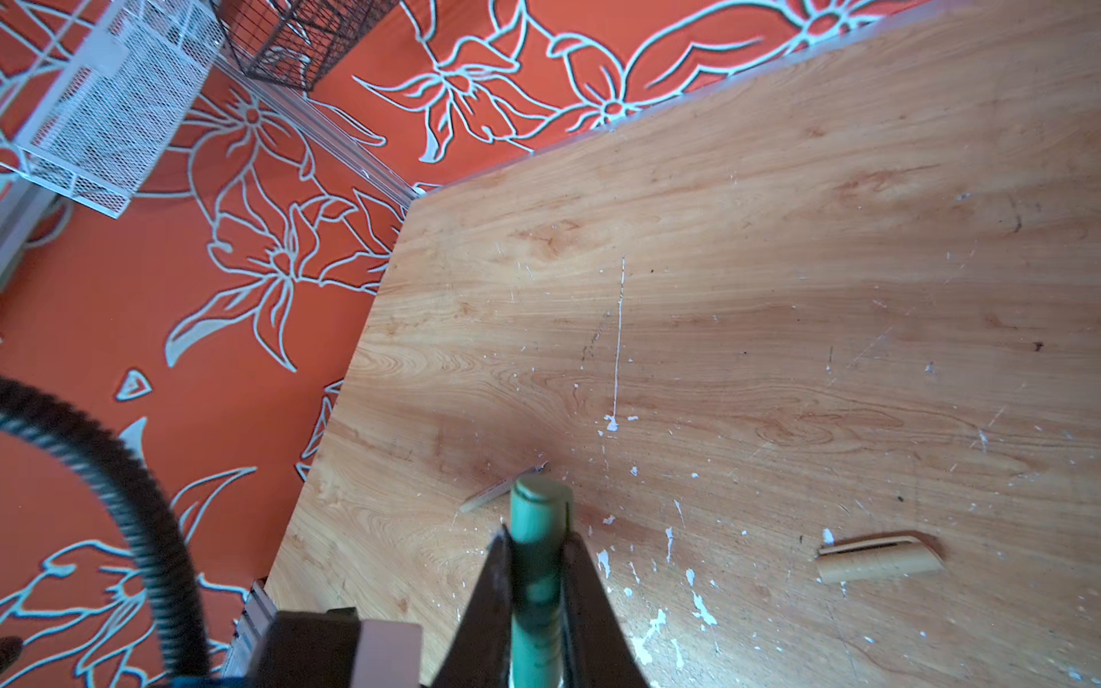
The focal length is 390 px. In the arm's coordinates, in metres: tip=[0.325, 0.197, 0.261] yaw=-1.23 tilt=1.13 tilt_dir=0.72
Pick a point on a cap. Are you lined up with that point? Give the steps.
Cap: pixel (537, 506)
Going straight down, the gripper lands at: (755, 564)
Error right in the picture ≈ 0.011 m (as if seen from straight overhead; perspective puts the point's pixel left of the landing spot)
Error up in the picture ≈ 0.008 m
Picture right, in the arm's axes = (cos(yaw), sin(yaw)) = (cos(-1.23), sin(-1.23)) = (0.334, -0.942)
Picture up, in the arm's axes = (-sin(yaw), cos(yaw)) = (0.942, 0.334)
Move = error right * picture right + error up * picture up = 0.011 * (0.334, -0.942) + 0.008 * (0.942, 0.334) = (0.011, -0.008) m
Goal = tip + move = (0.325, 0.197) + (0.011, -0.008) = (0.336, 0.189) m
Distance to move = sqrt(0.011^2 + (-0.008)^2) = 0.014 m
Lined up (within 0.02 m)? 0.014 < 0.02, so yes
